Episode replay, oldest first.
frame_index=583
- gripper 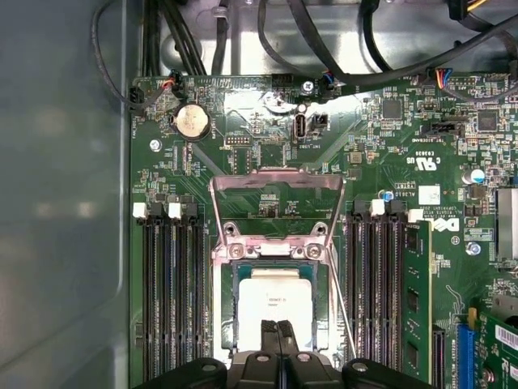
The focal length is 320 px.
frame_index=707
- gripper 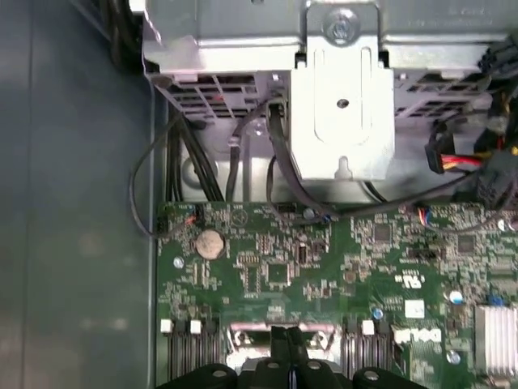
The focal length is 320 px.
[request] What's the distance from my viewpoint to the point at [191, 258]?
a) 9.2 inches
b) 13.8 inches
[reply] a
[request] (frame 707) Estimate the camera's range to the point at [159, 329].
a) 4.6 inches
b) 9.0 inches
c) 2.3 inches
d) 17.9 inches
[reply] b
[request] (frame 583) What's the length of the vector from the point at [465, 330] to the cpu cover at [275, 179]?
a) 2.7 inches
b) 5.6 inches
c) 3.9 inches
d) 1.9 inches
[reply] b
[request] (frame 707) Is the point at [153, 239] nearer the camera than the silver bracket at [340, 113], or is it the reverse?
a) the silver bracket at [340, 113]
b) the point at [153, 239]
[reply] a
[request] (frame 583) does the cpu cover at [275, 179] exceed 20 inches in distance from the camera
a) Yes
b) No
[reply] b
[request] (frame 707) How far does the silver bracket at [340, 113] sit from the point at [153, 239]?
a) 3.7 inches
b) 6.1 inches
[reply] b
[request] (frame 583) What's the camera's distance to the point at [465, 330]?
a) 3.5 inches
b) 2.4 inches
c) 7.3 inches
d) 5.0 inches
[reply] c
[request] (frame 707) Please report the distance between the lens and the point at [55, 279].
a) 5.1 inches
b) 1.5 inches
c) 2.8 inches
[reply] a
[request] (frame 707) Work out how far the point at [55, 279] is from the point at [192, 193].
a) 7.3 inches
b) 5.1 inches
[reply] b
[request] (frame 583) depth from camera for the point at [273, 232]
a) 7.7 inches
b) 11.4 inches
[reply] a
